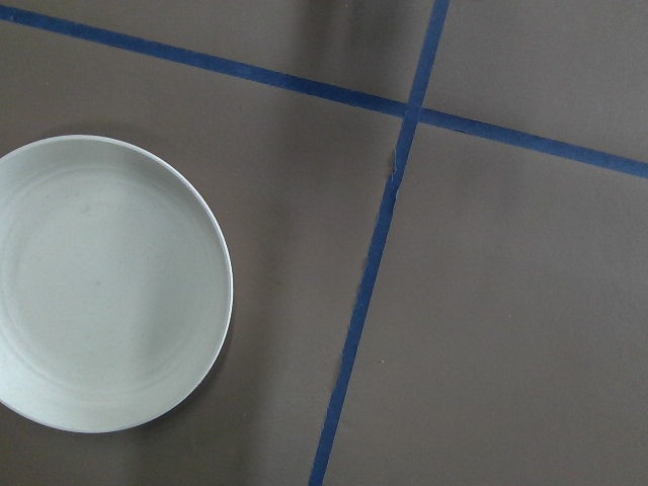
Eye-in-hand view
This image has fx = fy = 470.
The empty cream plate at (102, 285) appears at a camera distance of 33.9 centimeters.
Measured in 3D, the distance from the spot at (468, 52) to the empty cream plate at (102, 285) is 30.5 centimeters.
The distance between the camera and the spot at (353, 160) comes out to 32.7 centimeters.
